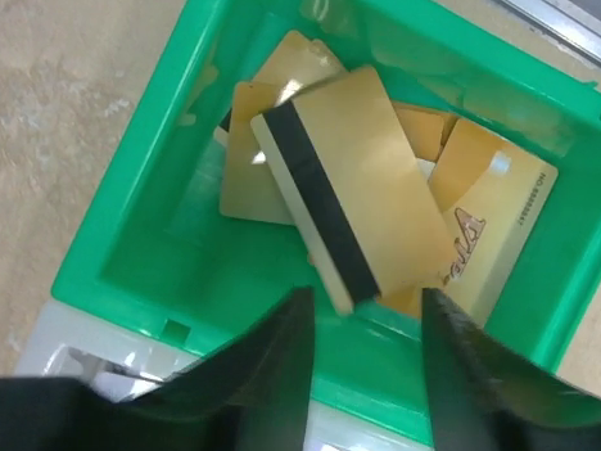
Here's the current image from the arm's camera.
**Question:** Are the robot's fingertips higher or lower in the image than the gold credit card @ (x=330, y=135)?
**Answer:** lower

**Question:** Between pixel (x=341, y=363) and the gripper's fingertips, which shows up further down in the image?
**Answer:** pixel (x=341, y=363)

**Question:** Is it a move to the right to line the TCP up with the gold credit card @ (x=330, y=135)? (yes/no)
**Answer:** no

